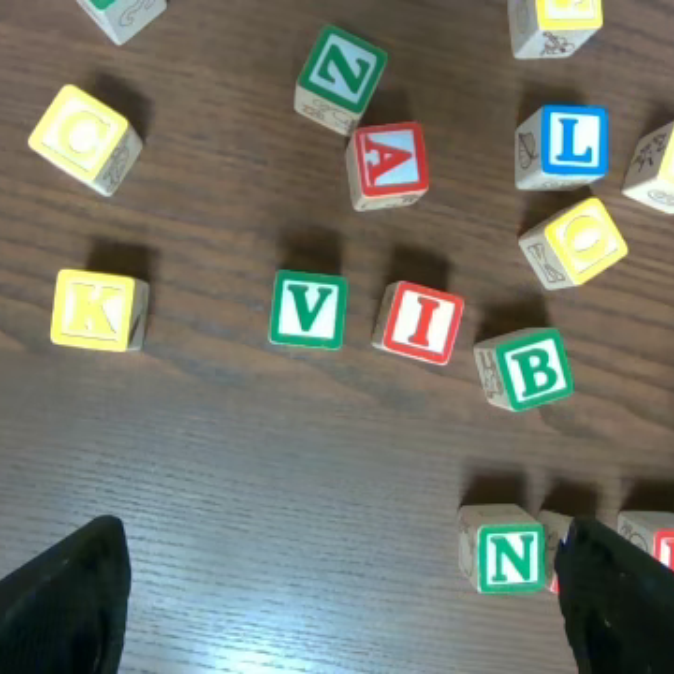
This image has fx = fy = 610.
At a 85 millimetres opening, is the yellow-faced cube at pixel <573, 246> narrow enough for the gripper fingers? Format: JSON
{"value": true}

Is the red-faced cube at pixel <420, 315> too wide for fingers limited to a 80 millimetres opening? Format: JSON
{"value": false}

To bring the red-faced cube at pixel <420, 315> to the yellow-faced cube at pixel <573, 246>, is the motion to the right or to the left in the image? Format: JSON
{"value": "right"}

